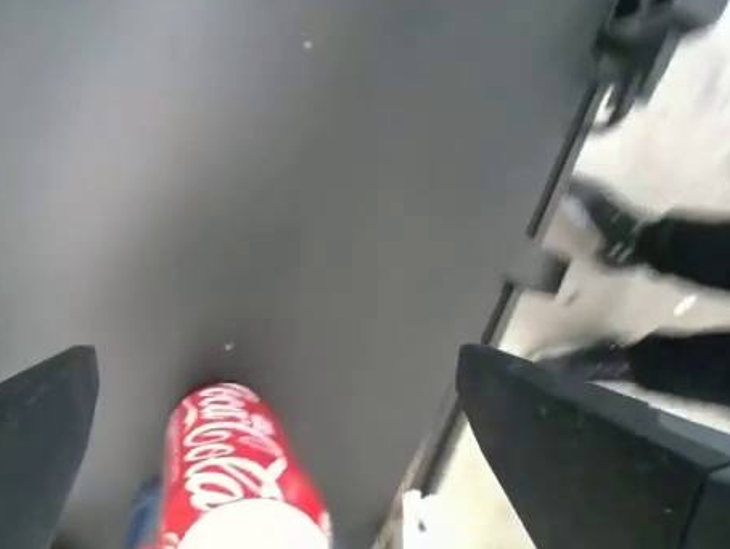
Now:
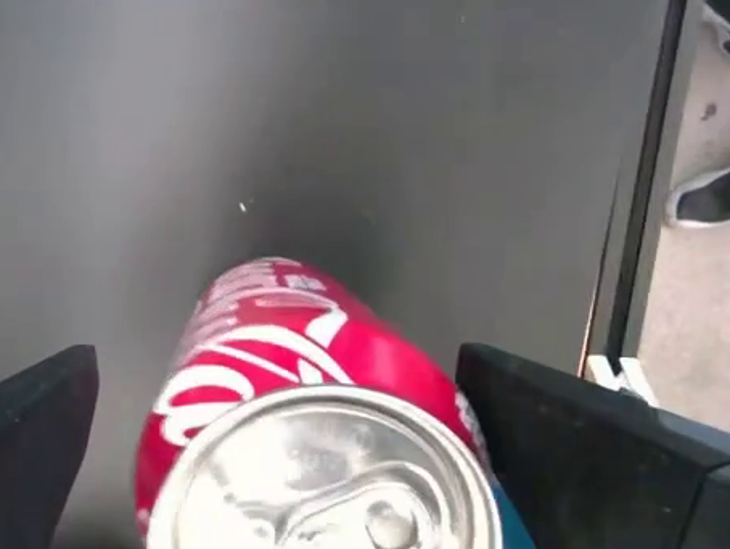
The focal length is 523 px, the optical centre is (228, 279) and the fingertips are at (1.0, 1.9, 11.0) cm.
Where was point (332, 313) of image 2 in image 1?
[279, 459]
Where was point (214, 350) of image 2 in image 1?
[216, 469]
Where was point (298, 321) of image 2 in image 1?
[262, 461]
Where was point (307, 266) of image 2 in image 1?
[262, 404]
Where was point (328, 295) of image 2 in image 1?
[276, 441]
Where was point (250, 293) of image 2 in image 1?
[232, 426]
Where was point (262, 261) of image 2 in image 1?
[234, 389]
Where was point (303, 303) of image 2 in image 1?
[264, 447]
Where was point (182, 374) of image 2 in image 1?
[197, 470]
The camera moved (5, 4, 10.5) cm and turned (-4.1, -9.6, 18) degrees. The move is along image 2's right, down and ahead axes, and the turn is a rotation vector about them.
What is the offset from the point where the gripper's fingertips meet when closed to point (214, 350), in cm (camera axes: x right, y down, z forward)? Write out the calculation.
In image 1: (216, 469)
Lens distortion: small
Without the rotation = (216, 469) rotated by (4.1, 9.6, -18) degrees = (356, 412)
Disparity in x = 356 − 214 = 142 px
Pixels from centre = 356 − 228 = 128 px
Depth = (focal length × move right − pixels from centre × move ahead) / disparity = (523 × 5 − 128 × 10.5) / 142 = (2615 − 1344) / 142 = 1271 / 142 = 9.0 cm
Right of the camera = (x − centre x) × depth / focal length = (214 − 228) × 9.0 / 523 = -0.2 cm
Down from the camera = (y − centre y) × depth / focal length = (350 − 279) × 9.0 / 523 = 1.2 cm
Offset = (right, down, depth) − fingertips = (-0.2, 1.2, 9.0) − (1.0, 1.9, 11.0) = (-1.2, -0.7, -2.0) cm
Between the fingers? maybe
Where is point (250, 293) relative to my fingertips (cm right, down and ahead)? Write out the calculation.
In image 1: (232, 426)
Lens distortion: small
Without the rotation = (232, 426) rotated by (4.1, 9.6, -18) degrees = (358, 368)
Disparity in x = 358 − 250 = 108 px
Pixels from centre = 358 − 228 = 130 px
Depth = (focal length × move right − pixels from centre × move ahead) / disparity = (523 × 5 − 130 × 10.5) / 108 = (2615 − 1365) / 108 = 1250 / 108 = 11.6 cm
Right of the camera = (x − centre x) × depth / focal length = (250 − 228) × 11.6 / 523 = 0.5 cm
Down from the camera = (y − centre y) × depth / focal length = (293 − 279) × 11.6 / 523 = 0.3 cm
Offset = (right, down, depth) − fingertips = (0.5, 0.3, 11.6) − (1.0, 1.9, 11.0) = (-0.5, -1.6, 0.6) cm
Between the fingers? maybe
